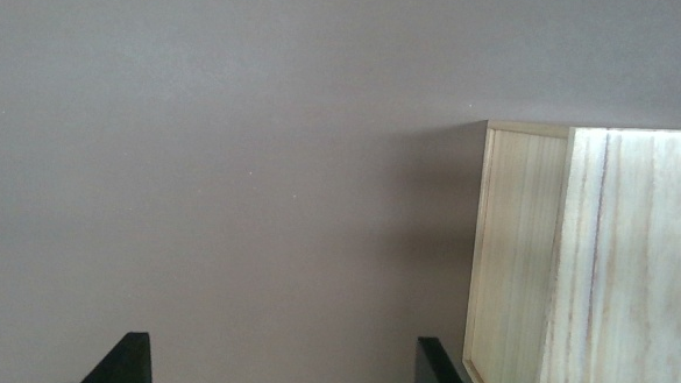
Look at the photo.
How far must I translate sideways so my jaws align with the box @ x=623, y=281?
Right: 28.8cm

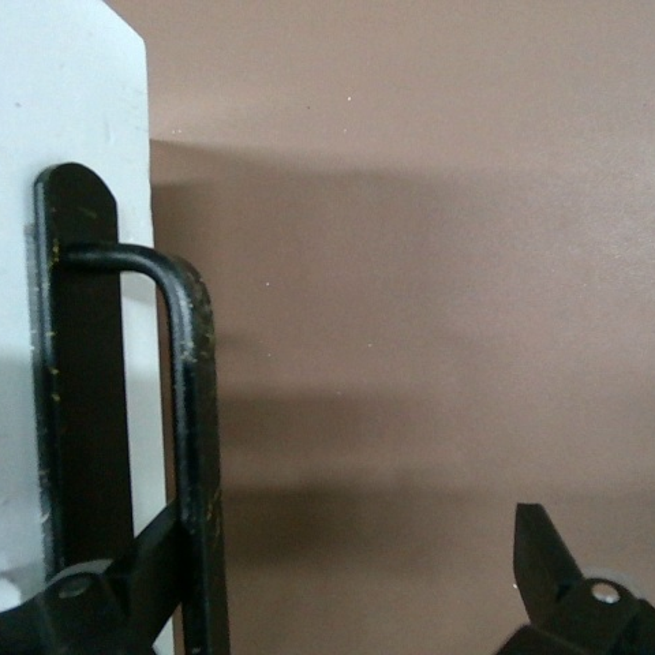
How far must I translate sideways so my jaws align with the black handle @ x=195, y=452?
Left: 3.8cm

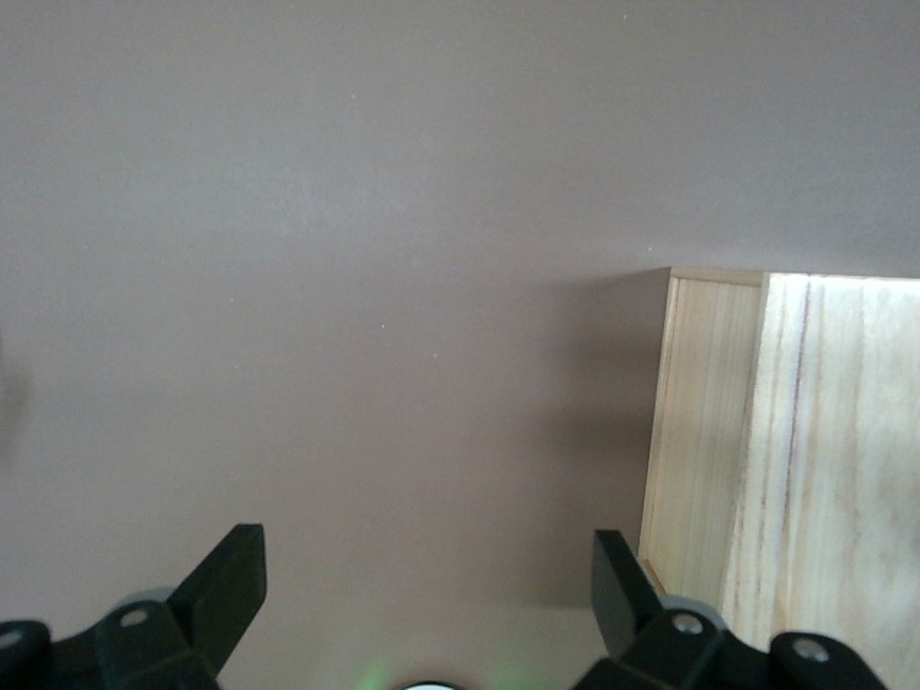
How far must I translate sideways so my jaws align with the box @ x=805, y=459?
Right: 26.3cm

